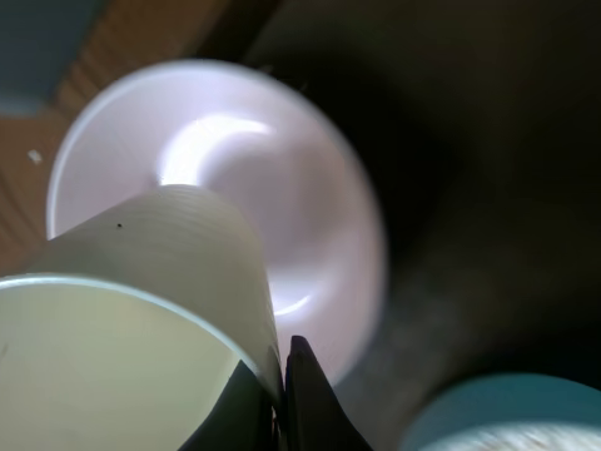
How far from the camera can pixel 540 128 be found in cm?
14.2

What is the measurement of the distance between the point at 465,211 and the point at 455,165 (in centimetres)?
1.7

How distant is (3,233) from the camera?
0.681 feet

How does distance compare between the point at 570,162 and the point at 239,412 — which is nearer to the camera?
the point at 239,412

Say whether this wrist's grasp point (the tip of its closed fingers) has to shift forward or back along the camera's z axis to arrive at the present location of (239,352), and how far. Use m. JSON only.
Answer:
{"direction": "back", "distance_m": 0.022}

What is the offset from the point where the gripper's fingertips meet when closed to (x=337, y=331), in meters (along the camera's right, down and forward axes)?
(0.021, 0.008, 0.072)

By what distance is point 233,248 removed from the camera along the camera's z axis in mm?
111

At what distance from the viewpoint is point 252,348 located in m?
0.08

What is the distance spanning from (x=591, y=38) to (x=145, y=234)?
148 millimetres

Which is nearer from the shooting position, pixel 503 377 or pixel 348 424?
pixel 348 424

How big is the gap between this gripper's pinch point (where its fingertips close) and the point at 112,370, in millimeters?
52

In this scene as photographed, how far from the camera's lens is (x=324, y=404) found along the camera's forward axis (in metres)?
0.06

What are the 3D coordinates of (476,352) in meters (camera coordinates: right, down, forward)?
(0.069, 0.050, 0.165)

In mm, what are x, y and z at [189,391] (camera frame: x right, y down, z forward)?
(-34, 50, 121)

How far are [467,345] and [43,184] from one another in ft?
0.68

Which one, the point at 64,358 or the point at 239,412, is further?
the point at 64,358

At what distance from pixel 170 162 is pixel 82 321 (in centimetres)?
7.3

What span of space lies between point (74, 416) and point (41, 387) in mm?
12

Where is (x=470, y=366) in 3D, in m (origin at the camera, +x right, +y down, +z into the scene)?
(0.068, 0.056, 0.167)

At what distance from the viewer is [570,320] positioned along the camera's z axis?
15.5cm

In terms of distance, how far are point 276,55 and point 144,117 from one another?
5.6 cm

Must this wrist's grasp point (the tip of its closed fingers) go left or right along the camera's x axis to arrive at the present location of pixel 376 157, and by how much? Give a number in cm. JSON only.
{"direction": "right", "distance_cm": 3.5}

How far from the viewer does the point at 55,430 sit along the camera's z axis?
101 mm

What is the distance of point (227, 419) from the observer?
0.06 meters

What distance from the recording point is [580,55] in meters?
0.14

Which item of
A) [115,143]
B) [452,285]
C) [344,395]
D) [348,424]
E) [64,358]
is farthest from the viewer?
[344,395]

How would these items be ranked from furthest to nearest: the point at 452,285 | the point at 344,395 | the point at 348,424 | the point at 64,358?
the point at 344,395 > the point at 452,285 > the point at 64,358 > the point at 348,424
